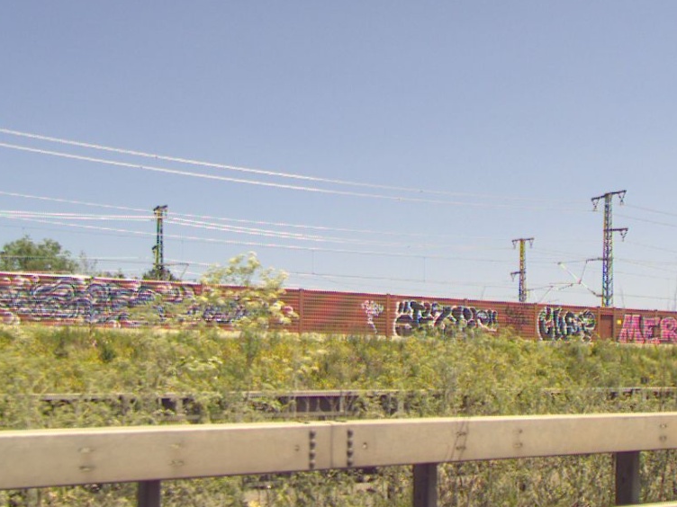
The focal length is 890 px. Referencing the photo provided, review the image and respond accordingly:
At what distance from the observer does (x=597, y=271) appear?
66.5 metres

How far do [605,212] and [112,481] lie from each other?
67145 millimetres

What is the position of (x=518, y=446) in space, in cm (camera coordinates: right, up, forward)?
(83, -86, 404)

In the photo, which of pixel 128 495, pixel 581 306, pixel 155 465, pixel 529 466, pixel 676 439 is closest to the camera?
pixel 155 465

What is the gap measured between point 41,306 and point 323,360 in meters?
11.8

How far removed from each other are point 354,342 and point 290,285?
4425 mm

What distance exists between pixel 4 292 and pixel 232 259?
33053 mm

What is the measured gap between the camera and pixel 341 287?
143 feet

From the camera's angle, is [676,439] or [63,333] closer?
[676,439]

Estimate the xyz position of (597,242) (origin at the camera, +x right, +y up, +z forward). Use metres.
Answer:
(19.29, 0.73, 66.80)

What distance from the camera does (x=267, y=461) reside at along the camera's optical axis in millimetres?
3396

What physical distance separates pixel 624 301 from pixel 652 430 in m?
51.9

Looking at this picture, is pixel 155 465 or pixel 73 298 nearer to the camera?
pixel 155 465

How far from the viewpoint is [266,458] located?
339 centimetres

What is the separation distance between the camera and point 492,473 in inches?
206

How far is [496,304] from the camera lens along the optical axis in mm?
48766

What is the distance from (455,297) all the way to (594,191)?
83.2 ft

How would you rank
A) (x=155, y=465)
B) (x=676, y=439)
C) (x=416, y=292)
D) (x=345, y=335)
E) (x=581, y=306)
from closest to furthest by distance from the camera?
1. (x=155, y=465)
2. (x=676, y=439)
3. (x=345, y=335)
4. (x=416, y=292)
5. (x=581, y=306)

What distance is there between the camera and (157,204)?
7423 cm

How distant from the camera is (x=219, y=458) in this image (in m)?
3.25

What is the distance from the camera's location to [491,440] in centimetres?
399

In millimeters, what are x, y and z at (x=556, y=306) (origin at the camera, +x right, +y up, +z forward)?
(12511, -2931, 51042)
